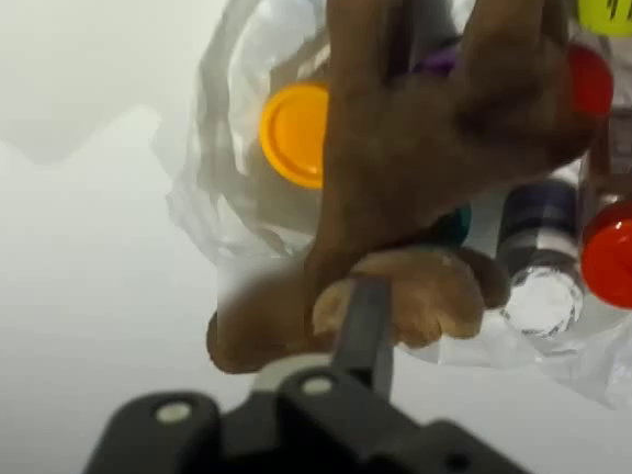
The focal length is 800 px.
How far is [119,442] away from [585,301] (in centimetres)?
36.0

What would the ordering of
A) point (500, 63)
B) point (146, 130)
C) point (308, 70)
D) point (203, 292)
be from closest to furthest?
point (500, 63)
point (308, 70)
point (146, 130)
point (203, 292)

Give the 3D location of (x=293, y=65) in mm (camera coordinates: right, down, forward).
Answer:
(-10, -78, 369)

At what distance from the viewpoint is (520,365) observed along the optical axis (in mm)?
498

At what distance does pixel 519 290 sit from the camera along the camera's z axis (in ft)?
1.202

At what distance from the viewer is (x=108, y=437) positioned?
11.1 centimetres

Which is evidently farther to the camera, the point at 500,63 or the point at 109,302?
the point at 109,302

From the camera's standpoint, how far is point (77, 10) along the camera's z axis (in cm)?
44.8

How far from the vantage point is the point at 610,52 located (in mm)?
360

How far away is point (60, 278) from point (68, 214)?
0.185ft

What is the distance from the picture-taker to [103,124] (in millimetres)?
487

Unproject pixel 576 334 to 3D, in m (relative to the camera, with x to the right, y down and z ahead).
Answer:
(0.151, 0.057, 0.456)

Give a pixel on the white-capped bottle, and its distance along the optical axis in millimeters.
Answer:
(544, 298), 363 millimeters

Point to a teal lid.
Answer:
(453, 227)

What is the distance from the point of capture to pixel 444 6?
36.2 cm

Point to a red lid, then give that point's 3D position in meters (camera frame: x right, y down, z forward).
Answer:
(593, 82), at (0.124, -0.070, 0.346)

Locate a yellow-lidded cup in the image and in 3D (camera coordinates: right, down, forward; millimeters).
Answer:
(294, 133), at (-9, -49, 383)

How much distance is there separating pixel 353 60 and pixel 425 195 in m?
0.059

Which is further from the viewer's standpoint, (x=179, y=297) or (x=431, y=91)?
(x=179, y=297)

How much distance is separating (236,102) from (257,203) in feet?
0.175

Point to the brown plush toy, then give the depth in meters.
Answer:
[413, 146], 0.284 meters

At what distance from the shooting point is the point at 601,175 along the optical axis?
325 mm
